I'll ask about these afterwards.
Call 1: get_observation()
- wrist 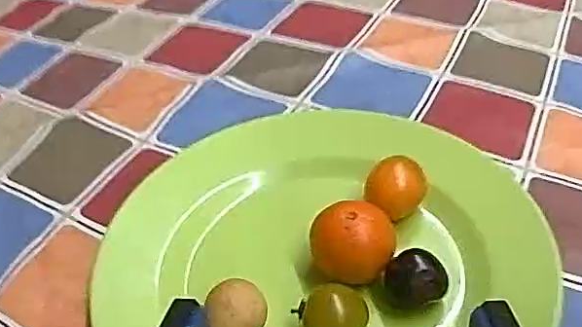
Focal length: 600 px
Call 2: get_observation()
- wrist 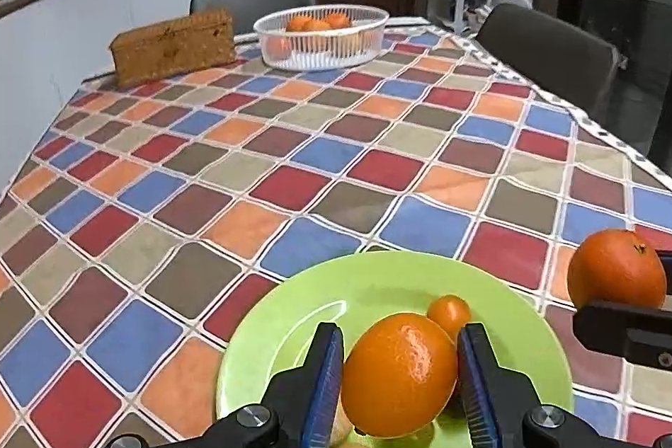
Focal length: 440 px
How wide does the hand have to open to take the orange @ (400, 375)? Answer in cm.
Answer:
About 3 cm.
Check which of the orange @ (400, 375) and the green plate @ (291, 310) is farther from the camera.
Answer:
The green plate is the farther one.
